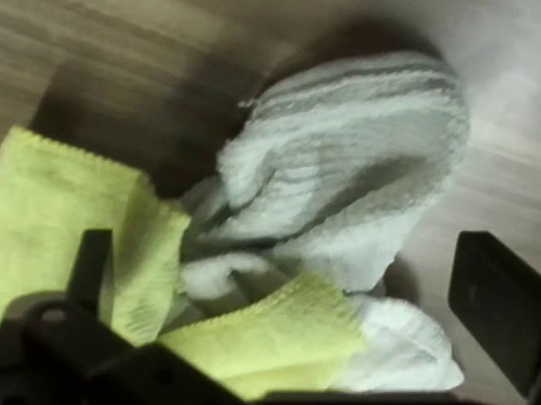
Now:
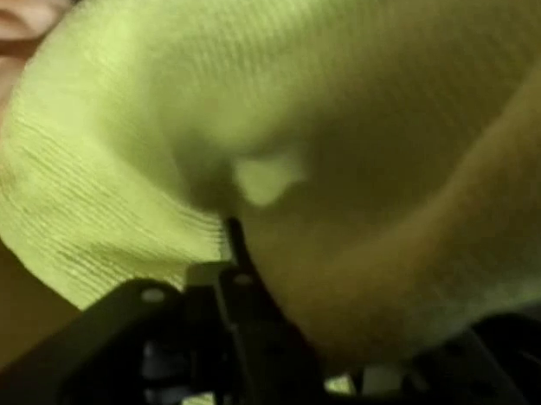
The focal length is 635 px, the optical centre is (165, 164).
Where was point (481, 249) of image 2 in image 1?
out of view
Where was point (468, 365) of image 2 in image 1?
on the gripper
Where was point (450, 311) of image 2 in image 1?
on the gripper
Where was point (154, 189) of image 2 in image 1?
out of view
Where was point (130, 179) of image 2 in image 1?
out of view
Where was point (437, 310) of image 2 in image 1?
on the gripper
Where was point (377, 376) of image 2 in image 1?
on the gripper
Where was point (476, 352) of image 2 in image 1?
on the gripper
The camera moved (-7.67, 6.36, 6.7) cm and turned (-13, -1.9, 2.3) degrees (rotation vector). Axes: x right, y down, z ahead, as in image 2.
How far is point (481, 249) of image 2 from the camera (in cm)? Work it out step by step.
Same point in image 1: out of view, so can't triangulate
Depth ≈ 10.0 cm
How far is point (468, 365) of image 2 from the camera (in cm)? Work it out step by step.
Same point in image 1: it moves with the camera, so can't triangulate
Depth ≈ 9.4 cm
